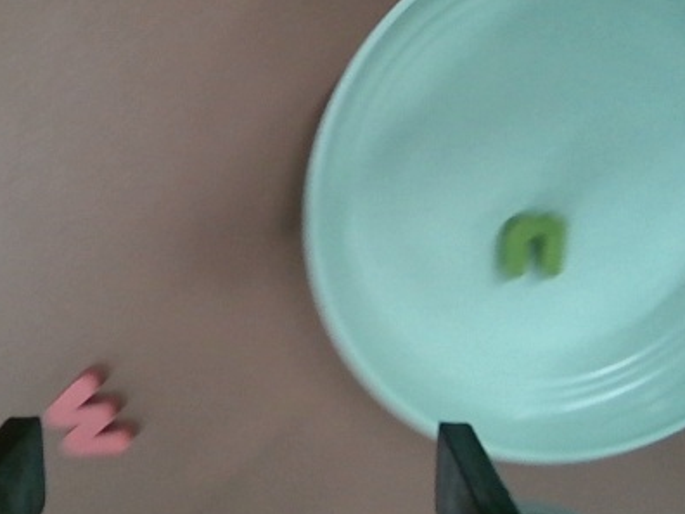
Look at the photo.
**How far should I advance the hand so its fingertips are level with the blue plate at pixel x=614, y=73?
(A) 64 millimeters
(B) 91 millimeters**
B

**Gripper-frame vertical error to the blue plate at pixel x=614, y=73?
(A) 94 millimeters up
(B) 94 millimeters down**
A

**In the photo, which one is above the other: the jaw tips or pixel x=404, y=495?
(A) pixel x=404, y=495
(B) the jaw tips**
B

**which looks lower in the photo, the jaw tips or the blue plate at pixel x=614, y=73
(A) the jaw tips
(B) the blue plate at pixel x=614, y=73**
A

